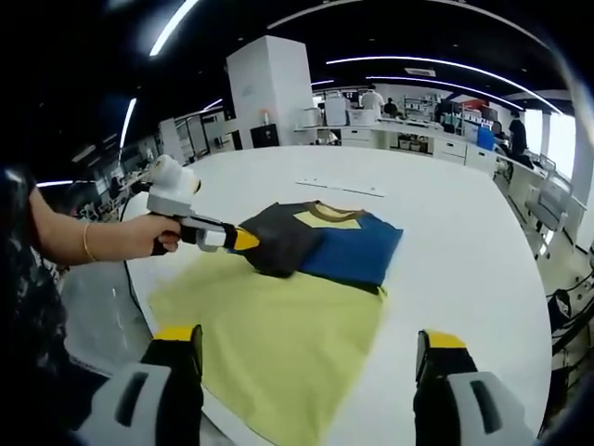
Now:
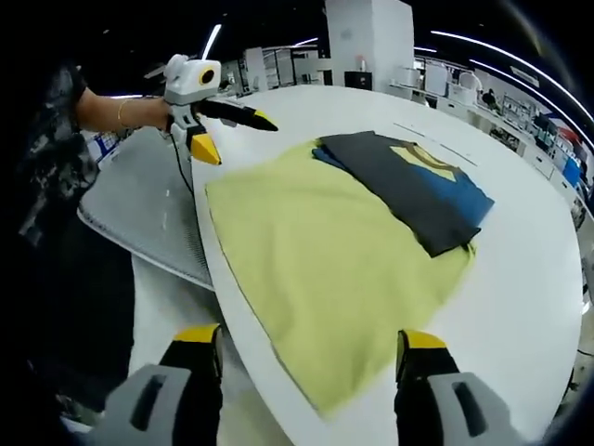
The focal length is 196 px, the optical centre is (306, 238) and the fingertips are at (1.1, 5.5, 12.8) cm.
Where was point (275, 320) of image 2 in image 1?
[240, 407]
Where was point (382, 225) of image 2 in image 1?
[303, 293]
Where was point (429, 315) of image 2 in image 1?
[358, 366]
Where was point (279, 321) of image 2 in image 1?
[243, 405]
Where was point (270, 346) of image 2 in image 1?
[245, 425]
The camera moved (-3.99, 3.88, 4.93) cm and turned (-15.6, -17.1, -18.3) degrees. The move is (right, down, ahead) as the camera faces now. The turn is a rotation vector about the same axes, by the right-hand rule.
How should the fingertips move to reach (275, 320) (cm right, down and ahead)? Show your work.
Match in image 1: (240, 407)
Lens distortion: too large to triangulate
Depth ≈ 16.0 cm
Right of the camera ≈ -2.7 cm
Down from the camera ≈ 7.2 cm
From the fingertips = (right, down, depth) - fingertips = (-2.7, 7.2, 16.0) - (1.1, 5.5, 12.8) = (-3.8, 1.7, 3.2) cm
If I closed now, would that point be between the fingertips? no
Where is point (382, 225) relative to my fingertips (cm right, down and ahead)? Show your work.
Match in image 1: (303, 293)
Lens distortion: too large to triangulate
Depth ≈ 21.9 cm
Right of the camera ≈ 9.0 cm
Down from the camera ≈ -1.5 cm
From the fingertips = (right, down, depth) - fingertips = (9.0, -1.5, 21.9) - (1.1, 5.5, 12.8) = (7.9, -7.0, 9.1) cm
If I closed now, would that point be between the fingertips? no
